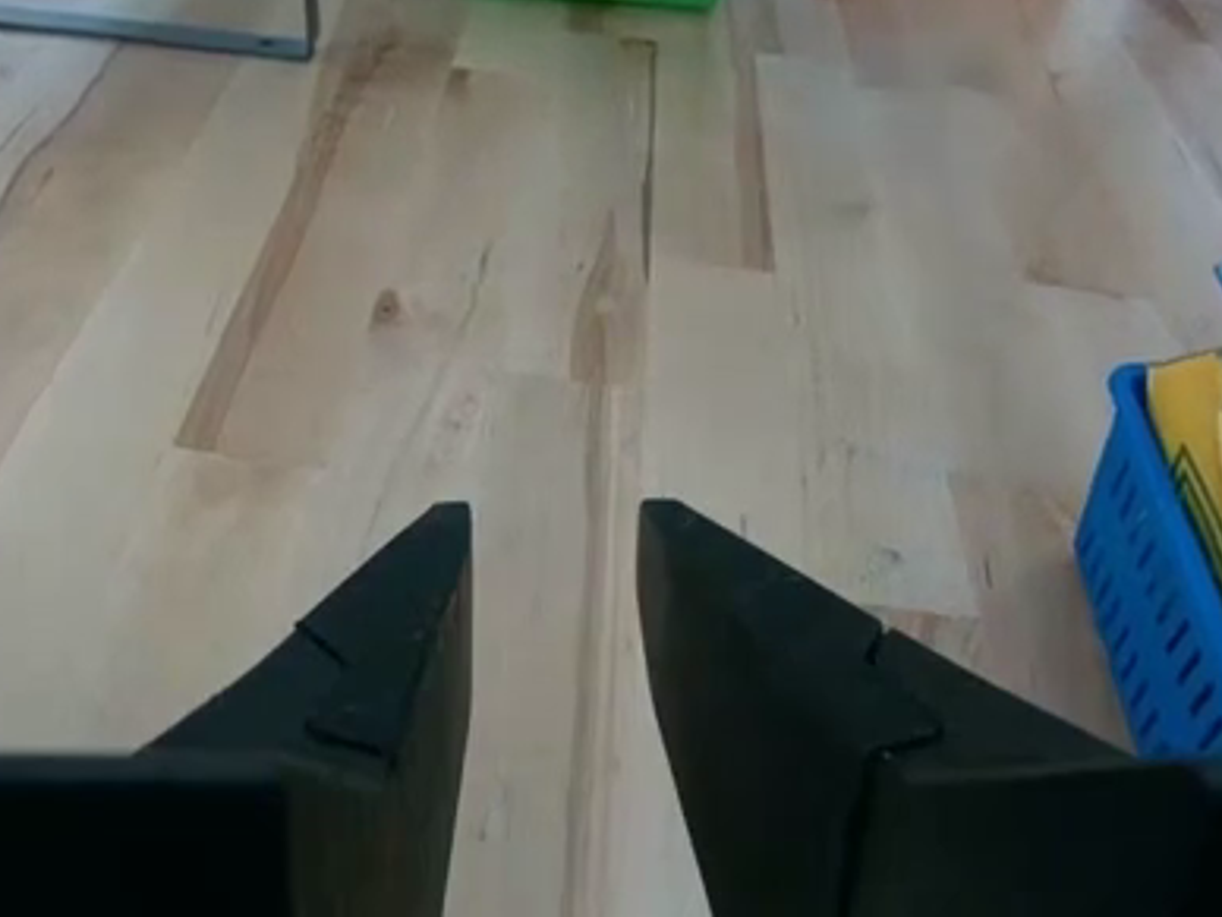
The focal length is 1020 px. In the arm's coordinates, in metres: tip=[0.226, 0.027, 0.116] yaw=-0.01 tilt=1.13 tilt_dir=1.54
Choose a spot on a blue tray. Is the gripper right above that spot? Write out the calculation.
Blue tray: pixel (1195, 713)
Where the gripper would land: (498, 916)
Error right in the picture ≈ 0.141 m
Error up in the picture ≈ 0.030 m
Picture right, in the arm's axes = (cos(yaw), sin(yaw)) = (cos(-0.01), sin(-0.01)) = (1.000, -0.010)
Picture up, in the arm's axes = (-sin(yaw), cos(yaw)) = (0.010, 1.000)
Move = error right · picture right + error up · picture up = 0.141 · (1.000, -0.010) + 0.030 · (0.010, 1.000) = (0.141, 0.029) m
New position = tip + move = (0.226, 0.027) + (0.141, 0.029) = (0.367, 0.056) m
Length of the move = √(0.141² + 0.029²) = 0.144 m
Lined up (within 0.02 m)? 0.144 ≥ 0.02, so no
